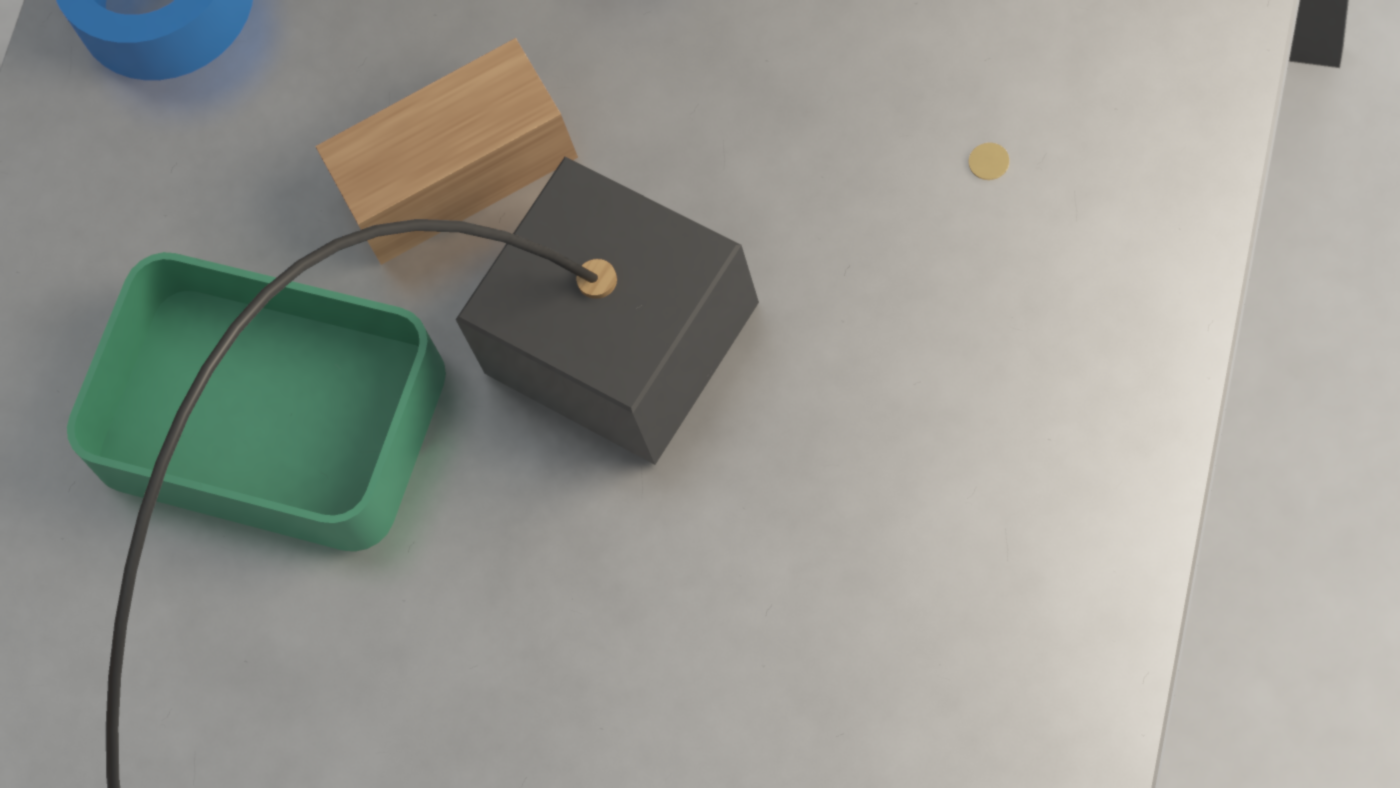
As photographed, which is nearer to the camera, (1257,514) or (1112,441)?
(1112,441)

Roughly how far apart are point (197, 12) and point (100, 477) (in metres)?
0.290

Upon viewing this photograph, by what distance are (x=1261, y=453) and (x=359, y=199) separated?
3.157 feet

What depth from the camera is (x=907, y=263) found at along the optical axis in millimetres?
1735

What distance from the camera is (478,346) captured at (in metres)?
1.696

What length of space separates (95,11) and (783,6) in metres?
0.415

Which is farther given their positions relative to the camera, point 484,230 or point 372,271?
point 372,271

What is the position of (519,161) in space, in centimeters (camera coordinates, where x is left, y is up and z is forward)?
(10.5, 13.6, 176.1)

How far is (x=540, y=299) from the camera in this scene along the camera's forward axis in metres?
1.667

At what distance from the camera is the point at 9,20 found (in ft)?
9.047

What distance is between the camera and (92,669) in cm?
171.1

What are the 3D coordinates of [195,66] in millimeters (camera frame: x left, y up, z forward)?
(309, 200, 1848)

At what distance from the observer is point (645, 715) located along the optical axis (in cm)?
165.4

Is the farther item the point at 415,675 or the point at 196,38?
the point at 196,38

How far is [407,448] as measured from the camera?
5.618ft

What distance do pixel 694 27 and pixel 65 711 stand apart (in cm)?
54.5

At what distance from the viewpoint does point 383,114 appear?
175.6cm

